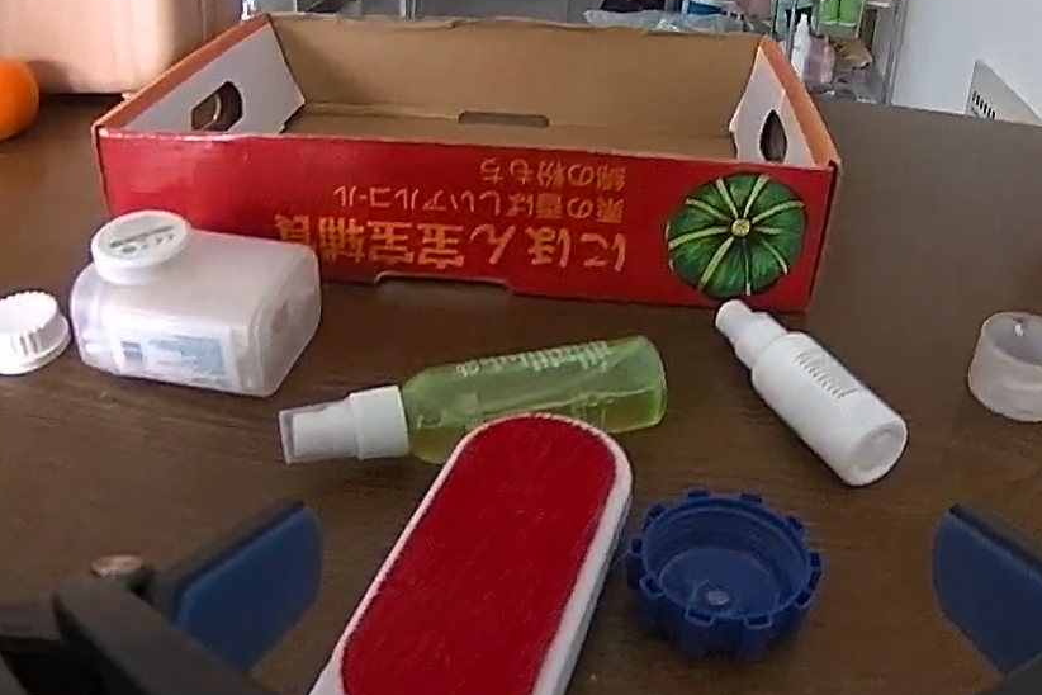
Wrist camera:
Determine the physical width of the white bottle at pixel [849, 428].

2.8cm

In this picture, how far from the camera is the blue cap at pixel [723, 571]?

26.7cm

As seen in the photo, which lies farther from the camera: the white bottle at pixel [849, 428] or the box at pixel [533, 159]?

The box

